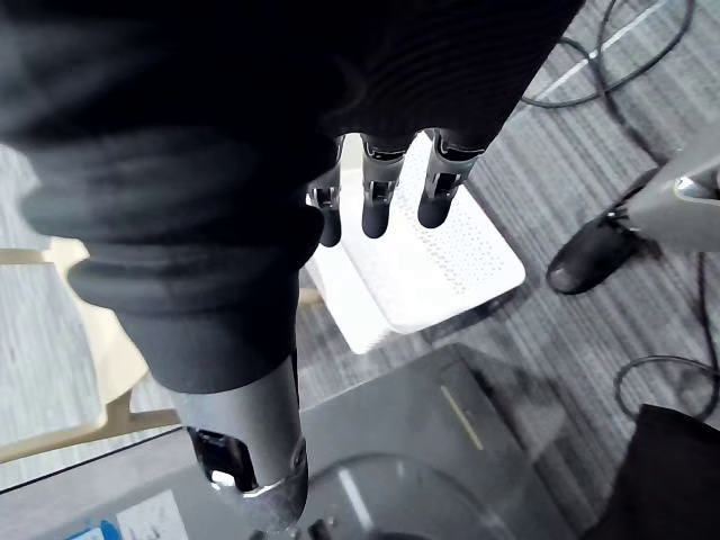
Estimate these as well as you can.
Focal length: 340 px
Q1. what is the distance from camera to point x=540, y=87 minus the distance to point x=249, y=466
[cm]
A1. Roughly 46.6 cm farther from the camera.

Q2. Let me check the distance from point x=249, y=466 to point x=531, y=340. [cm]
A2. Looks like 56.2 cm.

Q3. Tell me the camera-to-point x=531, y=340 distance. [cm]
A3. Around 53.9 cm.

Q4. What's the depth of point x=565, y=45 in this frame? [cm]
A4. The camera is 52.3 cm from point x=565, y=45.

